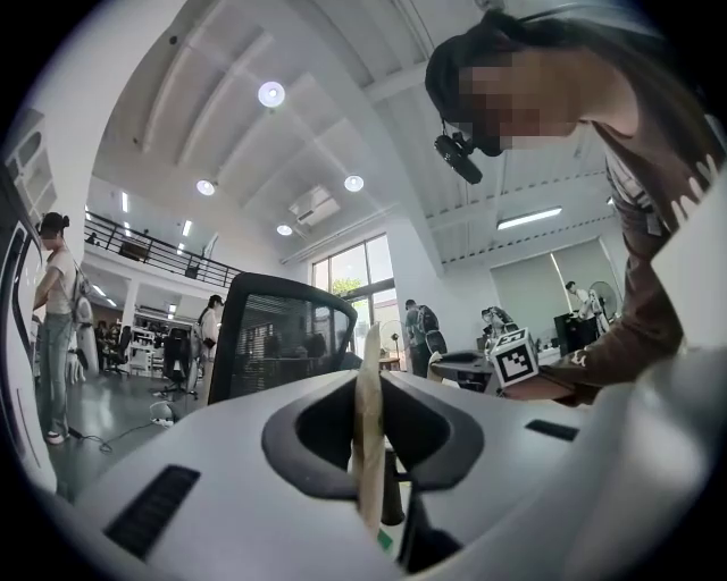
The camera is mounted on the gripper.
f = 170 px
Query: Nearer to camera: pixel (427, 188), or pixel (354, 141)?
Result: Pixel (427, 188)
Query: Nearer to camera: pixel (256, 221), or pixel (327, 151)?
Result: Pixel (327, 151)
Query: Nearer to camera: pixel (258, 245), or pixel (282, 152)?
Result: Pixel (282, 152)
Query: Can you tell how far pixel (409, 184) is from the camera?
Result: 5 ft
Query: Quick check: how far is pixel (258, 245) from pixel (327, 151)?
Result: 14 ft
